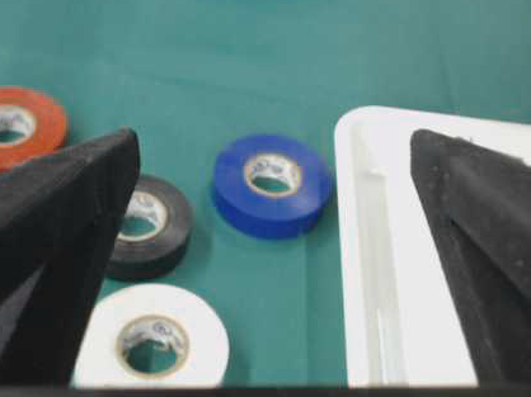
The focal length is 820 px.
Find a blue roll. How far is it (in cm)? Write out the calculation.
Pixel: (269, 180)
Opposite edges: (212, 186), (330, 186)
Size in pixels = 330 − 212 = 118 px
Real size ≈ 7.1 cm
Distance = focal length × real size / size in pixels = 820 × 7.1 / 118 = 49.3 cm
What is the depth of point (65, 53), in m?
0.570
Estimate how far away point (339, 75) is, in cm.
60.7
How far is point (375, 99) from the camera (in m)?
0.594
